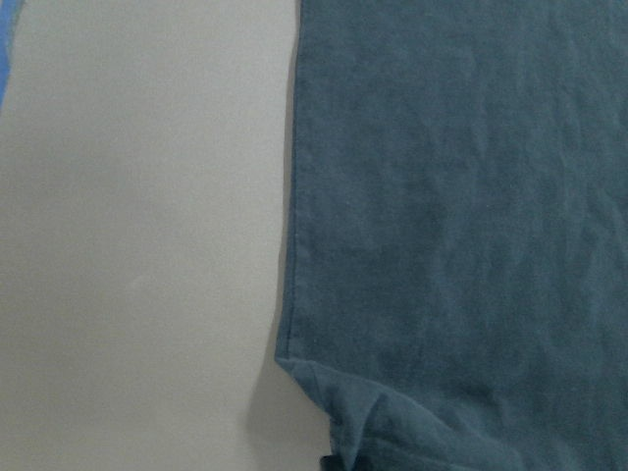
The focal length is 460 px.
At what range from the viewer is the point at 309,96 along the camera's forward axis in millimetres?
209

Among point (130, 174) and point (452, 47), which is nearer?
point (130, 174)

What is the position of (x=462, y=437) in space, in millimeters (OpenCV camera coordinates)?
(59, 79, 181)

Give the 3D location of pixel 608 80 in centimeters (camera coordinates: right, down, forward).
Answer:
(16.1, -8.6, 24.8)

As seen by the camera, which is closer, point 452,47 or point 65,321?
point 65,321

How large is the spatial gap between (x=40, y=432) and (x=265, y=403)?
0.078 m

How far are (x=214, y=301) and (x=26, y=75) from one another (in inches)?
4.70

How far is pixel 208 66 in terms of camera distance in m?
0.202

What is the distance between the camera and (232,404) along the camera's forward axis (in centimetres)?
17.3

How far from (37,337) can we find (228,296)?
0.069 m

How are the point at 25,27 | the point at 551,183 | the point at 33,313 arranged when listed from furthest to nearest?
the point at 551,183, the point at 25,27, the point at 33,313

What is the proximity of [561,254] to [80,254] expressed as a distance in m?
0.211

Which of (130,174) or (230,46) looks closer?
(130,174)

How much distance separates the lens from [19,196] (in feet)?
0.567

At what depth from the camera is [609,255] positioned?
0.223m

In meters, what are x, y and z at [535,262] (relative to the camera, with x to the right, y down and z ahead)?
(0.103, 0.011, 0.214)

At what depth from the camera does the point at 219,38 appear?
0.206 meters

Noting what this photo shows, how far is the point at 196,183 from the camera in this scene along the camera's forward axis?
189mm

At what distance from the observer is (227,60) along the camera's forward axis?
0.205 meters

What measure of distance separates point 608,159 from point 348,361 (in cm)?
17.4

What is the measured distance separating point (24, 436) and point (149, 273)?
69 mm

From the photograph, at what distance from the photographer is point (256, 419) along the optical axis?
17.4 cm

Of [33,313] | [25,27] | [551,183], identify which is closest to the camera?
[33,313]
